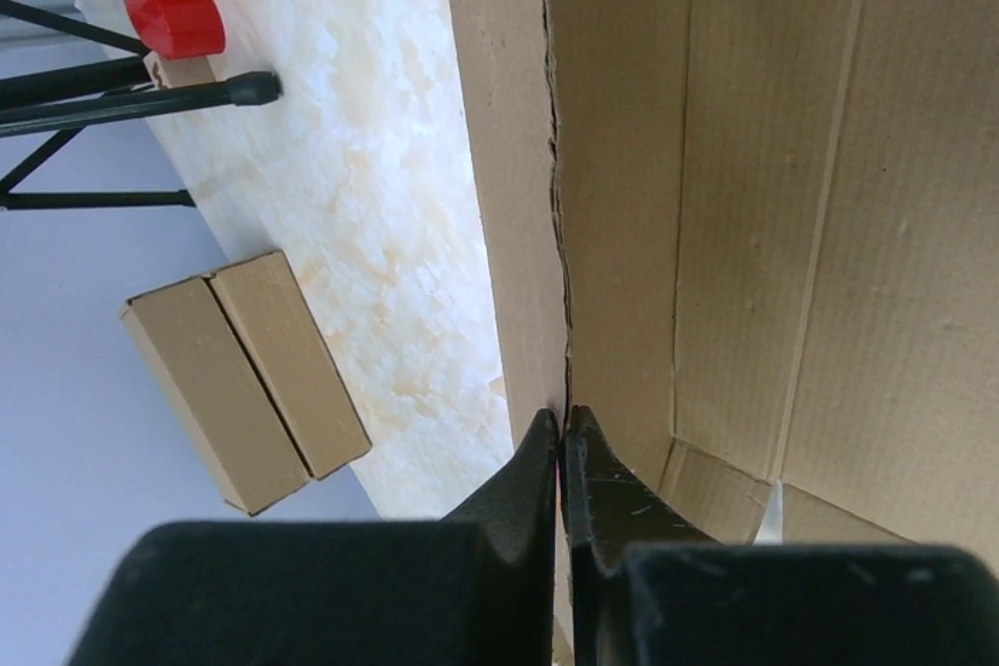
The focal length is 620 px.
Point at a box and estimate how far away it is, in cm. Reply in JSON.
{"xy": [224, 333], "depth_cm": 45.8}
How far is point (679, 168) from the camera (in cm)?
20.5
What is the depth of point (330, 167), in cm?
36.5
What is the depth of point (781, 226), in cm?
19.2
